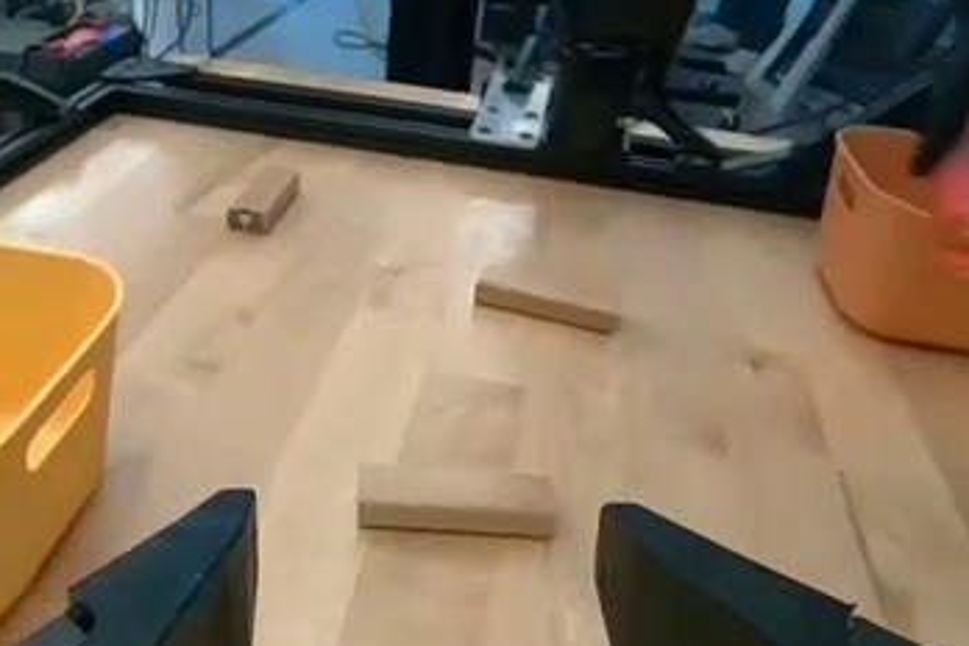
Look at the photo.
- In the direction the gripper is pointing, how far off is the plain tan wood block at (455, 499)? Round it. Spell it out.
- eight inches
- Relative to my fingertips, how far to the side is the plain tan wood block at (455, 499)? Round it. Spell it out.
- right one inch
